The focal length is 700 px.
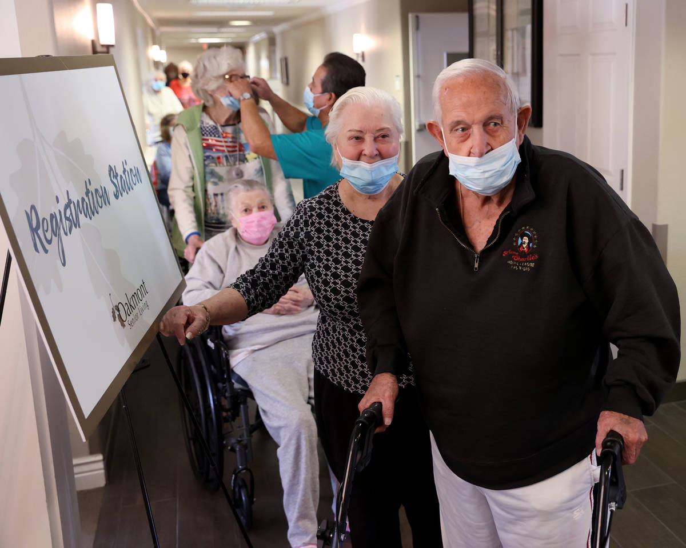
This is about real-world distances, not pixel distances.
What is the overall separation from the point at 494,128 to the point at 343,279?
1.73ft

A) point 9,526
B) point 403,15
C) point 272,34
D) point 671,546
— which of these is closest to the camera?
point 9,526

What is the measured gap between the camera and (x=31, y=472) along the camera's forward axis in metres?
1.75

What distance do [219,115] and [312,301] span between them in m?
1.12

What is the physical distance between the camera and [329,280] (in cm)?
162

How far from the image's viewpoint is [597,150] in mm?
3328

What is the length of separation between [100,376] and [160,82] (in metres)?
8.51

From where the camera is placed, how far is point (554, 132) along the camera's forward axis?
12.1 feet

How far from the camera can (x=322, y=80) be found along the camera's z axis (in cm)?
269

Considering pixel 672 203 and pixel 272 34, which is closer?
pixel 672 203

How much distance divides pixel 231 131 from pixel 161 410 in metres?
1.46

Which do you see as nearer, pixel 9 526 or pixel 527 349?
pixel 527 349

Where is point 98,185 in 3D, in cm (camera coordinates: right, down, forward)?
(-49, -18, 138)

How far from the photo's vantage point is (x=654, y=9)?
9.36 ft

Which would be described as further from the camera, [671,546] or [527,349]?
[671,546]

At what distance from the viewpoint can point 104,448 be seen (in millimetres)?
2953

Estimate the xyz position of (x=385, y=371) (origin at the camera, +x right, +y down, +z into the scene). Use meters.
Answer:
(0.09, 0.20, 1.40)

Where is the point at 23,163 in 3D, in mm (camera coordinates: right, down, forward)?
(-496, -172, 1083)

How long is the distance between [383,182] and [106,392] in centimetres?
80

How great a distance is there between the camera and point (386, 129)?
1.69 metres

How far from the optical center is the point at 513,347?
1.21 m

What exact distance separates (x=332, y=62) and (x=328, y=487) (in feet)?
5.45

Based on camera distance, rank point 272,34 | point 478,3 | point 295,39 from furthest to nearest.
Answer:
1. point 272,34
2. point 295,39
3. point 478,3
